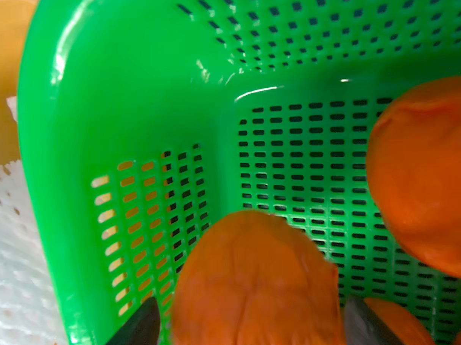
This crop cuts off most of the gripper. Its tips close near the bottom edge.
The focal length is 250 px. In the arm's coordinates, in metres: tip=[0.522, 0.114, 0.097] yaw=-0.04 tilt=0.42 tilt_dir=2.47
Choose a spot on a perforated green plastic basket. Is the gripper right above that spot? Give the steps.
Perforated green plastic basket: at (214, 76)
Going straight down, the gripper lands at: (247, 316)
Gap right in the picture ≈ -0.035 m
Gap up in the picture ≈ 0.087 m
Picture right, in the arm's axes = (cos(yaw), sin(yaw)) = (cos(-0.04), sin(-0.04)) = (0.999, -0.040)
Picture up, in the arm's axes = (-sin(yaw), cos(yaw)) = (0.040, 0.999)
Move = gap right × picture right + gap up × picture up = -0.035 × (0.999, -0.040) + 0.087 × (0.040, 0.999) = (-0.031, 0.088) m
Goal = tip + move = (0.522, 0.114) + (-0.031, 0.088) = (0.491, 0.202) m
Length of the move = √((-0.031)² + 0.088²) = 0.093 m
Lined up (within 0.02 m)? 0.093 ≥ 0.02, so no
